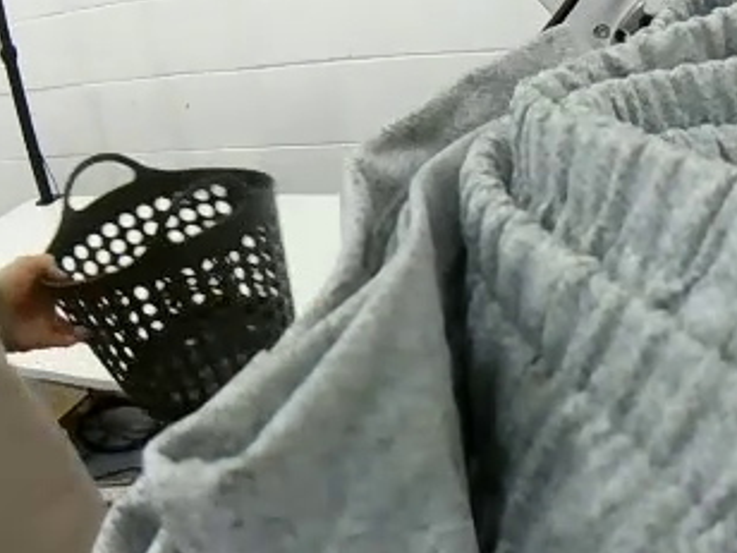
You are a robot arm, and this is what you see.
- Let me know the depth of the spot at [386, 61]. Answer in a sentence.
- Relative to the camera, the spot at [386, 61] sits at a depth of 180 centimetres.
- Compute the depth of the spot at [214, 80] in camera coordinates. Answer in a sentence.
- The spot at [214, 80] has a depth from the camera of 196 centimetres.
- If you measured straight from the spot at [386, 61] to the spot at [214, 80] with a ruler, what would you get? Answer in a sentence.
- The straight-line distance between the spot at [386, 61] and the spot at [214, 80] is 43 centimetres.
- depth from camera for the spot at [77, 46]
Answer in a sentence.
- The distance between the lens and the spot at [77, 46] is 205 centimetres.
- Kindly provide the distance between the spot at [41, 89] and the spot at [278, 87]. Answer in a sentence.
- Measured point to point, the spot at [41, 89] and the spot at [278, 87] are 70 centimetres apart.
- Distance of the spot at [41, 89] from the lens? Answer in a sentence.
- The image puts the spot at [41, 89] at a depth of 214 centimetres.
- camera to the spot at [278, 87] distance pls
Answer in a sentence.
- Seen from the camera, the spot at [278, 87] lies at a depth of 191 centimetres.
- Give me the range from the camera to the spot at [300, 163]. Answer in a sentence.
- The z-distance from the camera to the spot at [300, 163] is 196 centimetres.
